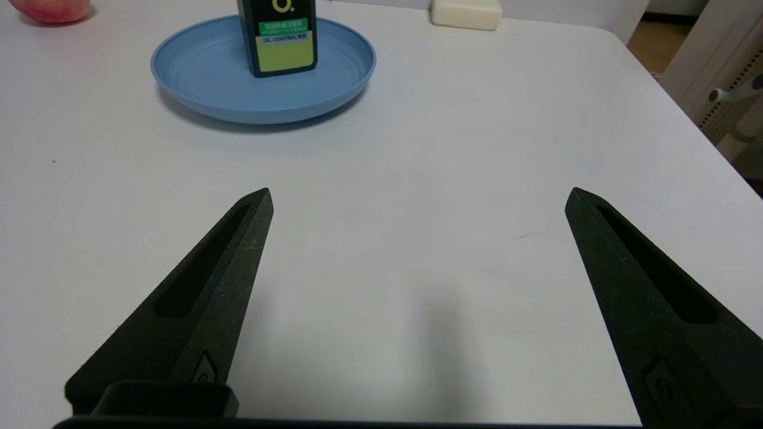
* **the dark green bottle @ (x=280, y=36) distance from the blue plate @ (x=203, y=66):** 9.0 centimetres
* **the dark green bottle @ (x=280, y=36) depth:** 34.8 centimetres
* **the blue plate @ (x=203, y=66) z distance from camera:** 37.7 centimetres
